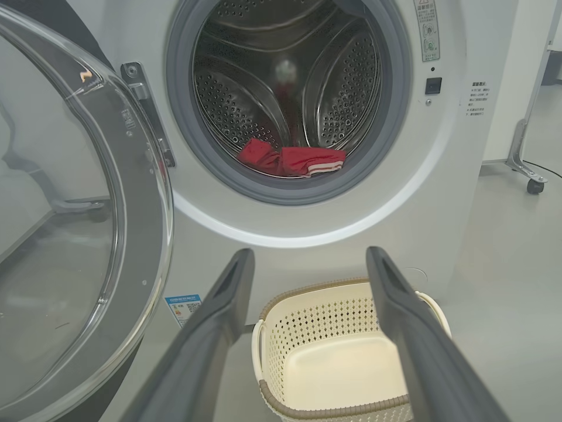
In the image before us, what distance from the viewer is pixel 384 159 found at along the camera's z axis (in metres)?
0.43

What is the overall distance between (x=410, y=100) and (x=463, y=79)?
0.07 metres

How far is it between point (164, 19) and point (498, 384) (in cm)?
77.8

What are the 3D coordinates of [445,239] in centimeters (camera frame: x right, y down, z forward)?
(29.7, 5.1, 48.6)

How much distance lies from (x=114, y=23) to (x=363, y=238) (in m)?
0.45

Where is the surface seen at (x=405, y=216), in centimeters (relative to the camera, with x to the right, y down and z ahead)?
(21.0, 0.9, 46.1)

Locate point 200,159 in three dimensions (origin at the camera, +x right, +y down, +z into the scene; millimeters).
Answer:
(-117, -76, 436)

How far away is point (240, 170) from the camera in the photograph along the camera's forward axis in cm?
45.1

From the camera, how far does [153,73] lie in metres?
0.37

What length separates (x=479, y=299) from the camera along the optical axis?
0.63 metres

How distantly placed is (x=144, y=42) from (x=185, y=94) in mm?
71

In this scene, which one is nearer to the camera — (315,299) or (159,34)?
(159,34)

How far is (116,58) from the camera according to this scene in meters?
0.36

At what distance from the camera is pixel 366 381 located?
45.8 cm

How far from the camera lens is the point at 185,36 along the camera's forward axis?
35.7 cm

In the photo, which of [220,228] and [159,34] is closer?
[159,34]

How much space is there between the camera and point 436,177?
422 mm

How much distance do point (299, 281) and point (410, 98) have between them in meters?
0.35

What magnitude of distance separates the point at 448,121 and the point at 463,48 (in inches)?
3.62

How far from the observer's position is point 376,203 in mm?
460
